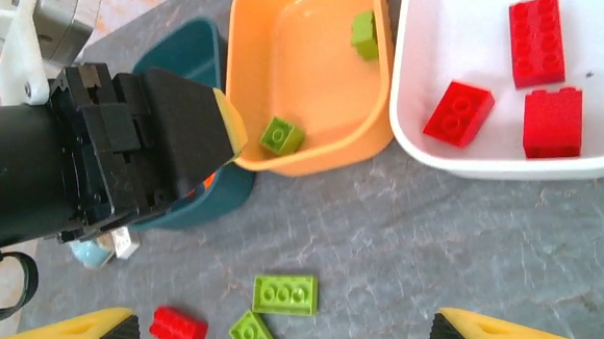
[request] camera-relative depth of the orange bin located at (295, 68) versus the square red lego located at (552, 114): farther or closer?
[reply] farther
[request] To bring the square red lego located at (552, 114) to the orange bin located at (295, 68), is the motion to the right or to the left in the image?
[reply] left
[request] In the picture, would the small green lego located at (279, 292) be moved right or left to get to the square red lego located at (552, 114)?
[reply] right
[request] Image-space vertical direction needed to move the orange bin located at (295, 68) onto the small green lego located at (279, 292): up or down?
[reply] down
[request] Suppose the gripper extends 0.094 m forward. Do the fingertips end up beyond the point level with the small green lego located at (279, 292)? (yes/no)
[reply] No
